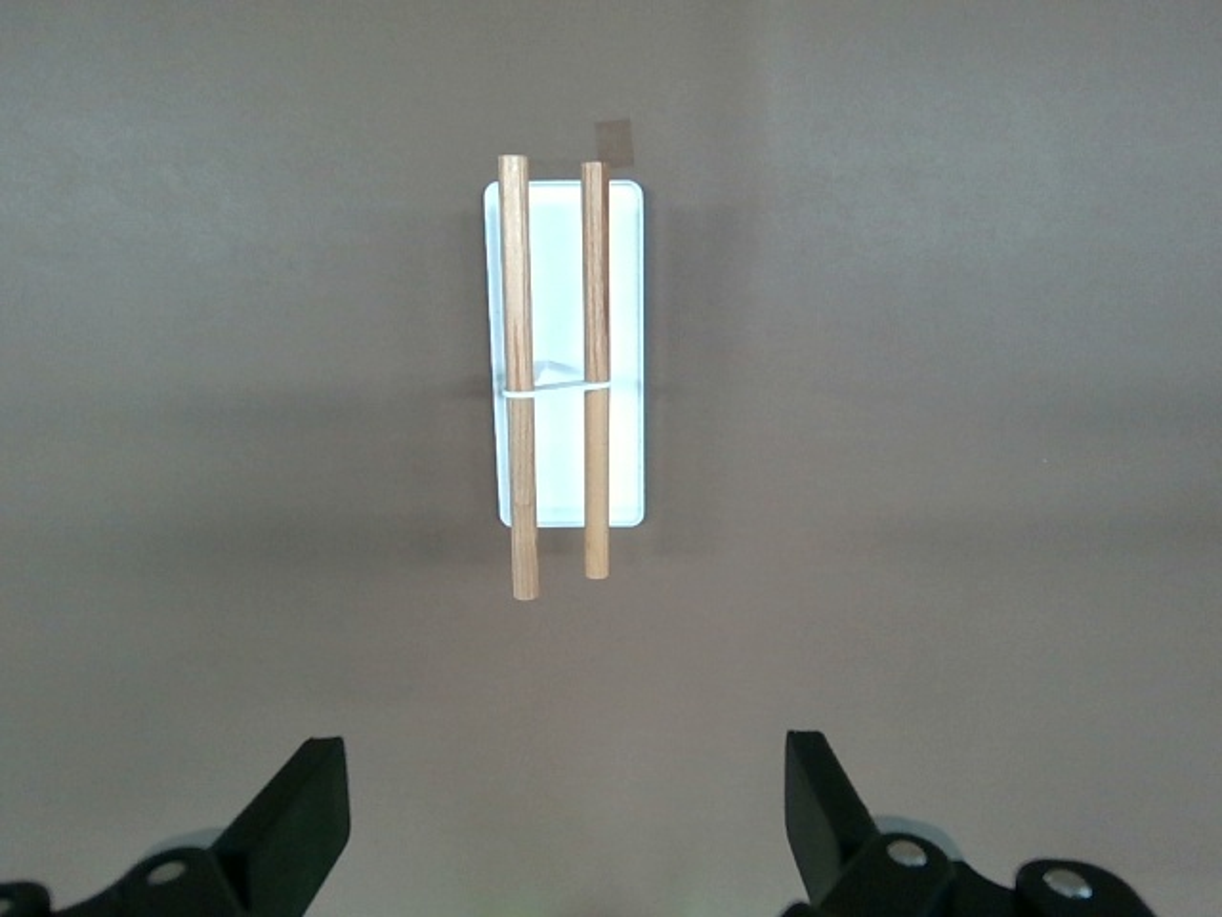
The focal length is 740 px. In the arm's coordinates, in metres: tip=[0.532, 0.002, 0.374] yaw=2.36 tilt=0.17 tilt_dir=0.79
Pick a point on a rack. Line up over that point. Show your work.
Rack: pixel (629, 344)
Going straight down, the gripper lands at: (598, 452)
Offset right in the image ~ 0.020 m
Offset up in the image ~ 0.054 m
Image right, in the arm's axes = (cos(yaw), sin(yaw)) = (cos(2.36), sin(2.36)) = (-0.710, 0.704)
Image up, in the arm's axes = (-sin(yaw), cos(yaw)) = (-0.704, -0.710)
Move = offset right * image right + offset up * image up = 0.020 * (-0.710, 0.704) + 0.054 * (-0.704, -0.710) = (-0.052, -0.024) m
Target = tip + move = (0.532, 0.002) + (-0.052, -0.024) = (0.480, -0.022) m
Length of the move = sqrt((-0.052)**2 + (-0.024)**2) = 0.057 m
Lined up already (within 0.02 m)? 0.057 >= 0.02, so no
